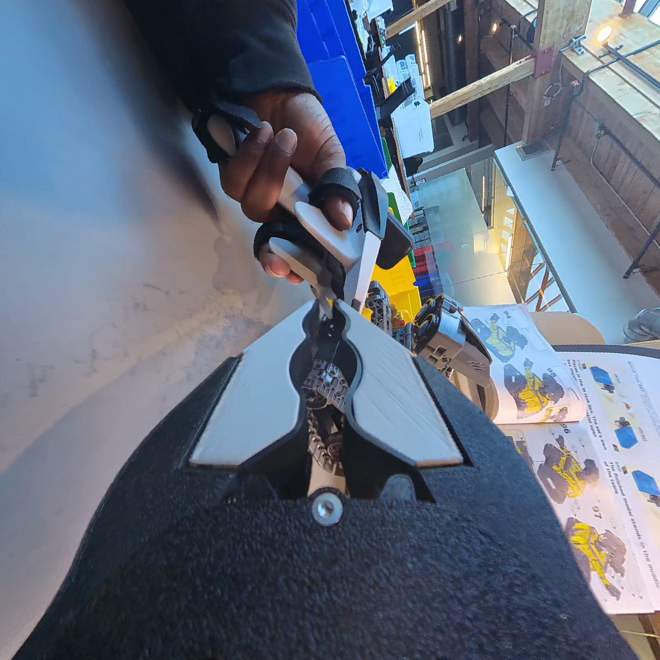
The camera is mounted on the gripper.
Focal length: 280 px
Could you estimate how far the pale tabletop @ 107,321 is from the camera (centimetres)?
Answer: The pale tabletop @ 107,321 sits about 13 centimetres away.
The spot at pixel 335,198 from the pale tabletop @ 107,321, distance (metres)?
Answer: Best guess: 0.14 metres.
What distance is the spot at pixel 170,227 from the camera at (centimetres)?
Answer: Its depth is about 18 centimetres.
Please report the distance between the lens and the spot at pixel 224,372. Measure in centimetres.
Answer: About 9 centimetres from the camera.
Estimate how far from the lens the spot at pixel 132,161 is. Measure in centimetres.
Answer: Looks like 16 centimetres.
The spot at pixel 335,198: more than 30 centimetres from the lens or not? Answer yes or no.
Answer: No.
